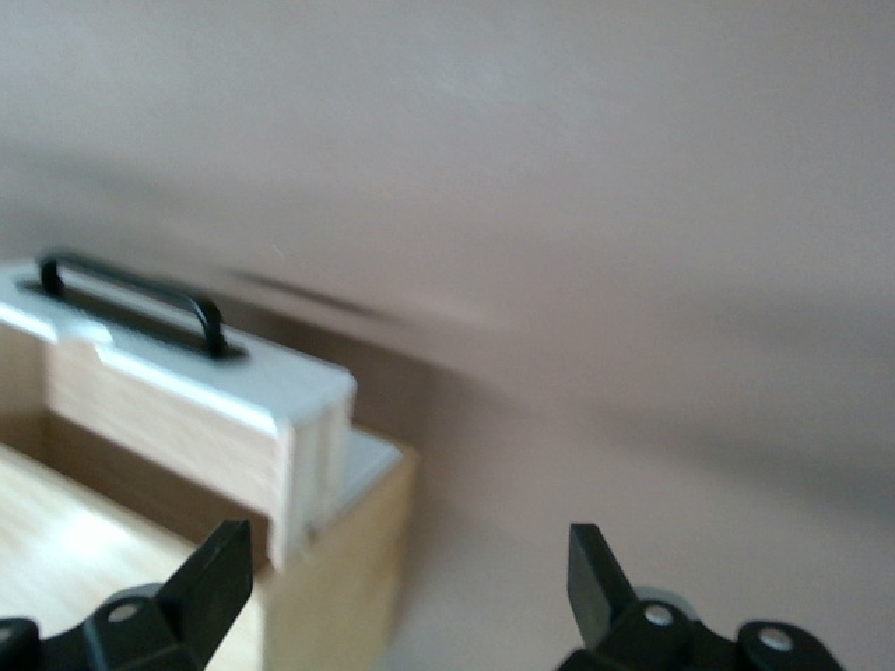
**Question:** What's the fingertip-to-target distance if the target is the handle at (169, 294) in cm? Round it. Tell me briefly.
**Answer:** I'd put it at 26 centimetres.

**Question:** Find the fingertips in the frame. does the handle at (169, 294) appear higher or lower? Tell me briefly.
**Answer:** The handle at (169, 294) is higher in the frame.

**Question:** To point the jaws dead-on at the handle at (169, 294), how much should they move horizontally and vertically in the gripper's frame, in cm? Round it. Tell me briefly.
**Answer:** Go 17 centimetres to the left and 7 centimetres up.

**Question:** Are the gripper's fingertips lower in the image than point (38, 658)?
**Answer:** No.

